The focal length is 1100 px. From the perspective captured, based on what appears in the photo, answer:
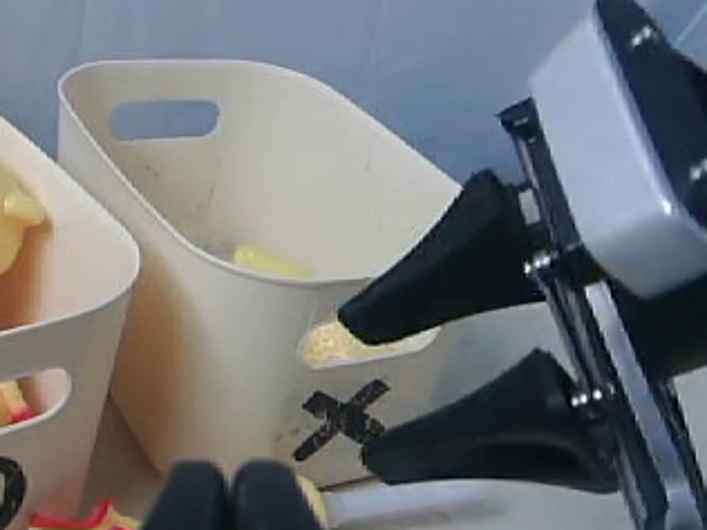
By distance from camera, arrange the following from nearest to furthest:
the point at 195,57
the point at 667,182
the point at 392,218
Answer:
the point at 667,182 < the point at 392,218 < the point at 195,57

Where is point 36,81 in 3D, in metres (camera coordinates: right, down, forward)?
(-0.225, -0.131, 0.764)

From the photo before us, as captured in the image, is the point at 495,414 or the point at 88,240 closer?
the point at 495,414

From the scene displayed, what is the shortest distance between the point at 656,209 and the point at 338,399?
0.899 ft

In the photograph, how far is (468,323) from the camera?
0.762 m

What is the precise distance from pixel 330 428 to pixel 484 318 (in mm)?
263

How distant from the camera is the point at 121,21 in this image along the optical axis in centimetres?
77.1

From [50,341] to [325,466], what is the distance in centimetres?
18.7

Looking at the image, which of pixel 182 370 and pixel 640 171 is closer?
pixel 640 171

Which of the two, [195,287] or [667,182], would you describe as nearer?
[667,182]

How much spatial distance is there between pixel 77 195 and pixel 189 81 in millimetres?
195

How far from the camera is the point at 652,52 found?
0.959 ft

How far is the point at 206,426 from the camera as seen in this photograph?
1.658 ft

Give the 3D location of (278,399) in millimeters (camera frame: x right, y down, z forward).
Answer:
(-34, 61, 499)

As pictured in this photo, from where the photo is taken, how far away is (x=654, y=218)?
0.889ft

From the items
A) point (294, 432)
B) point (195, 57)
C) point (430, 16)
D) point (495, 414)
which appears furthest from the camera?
point (430, 16)

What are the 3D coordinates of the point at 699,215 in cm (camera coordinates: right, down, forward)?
(8.1, -1.2, 27.4)

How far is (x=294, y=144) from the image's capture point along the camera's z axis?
69.0cm

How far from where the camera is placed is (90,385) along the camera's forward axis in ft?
1.455

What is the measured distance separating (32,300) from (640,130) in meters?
0.337

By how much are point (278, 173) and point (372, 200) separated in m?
0.087

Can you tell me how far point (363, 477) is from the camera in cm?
57.4

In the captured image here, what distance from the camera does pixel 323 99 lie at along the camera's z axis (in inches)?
26.38
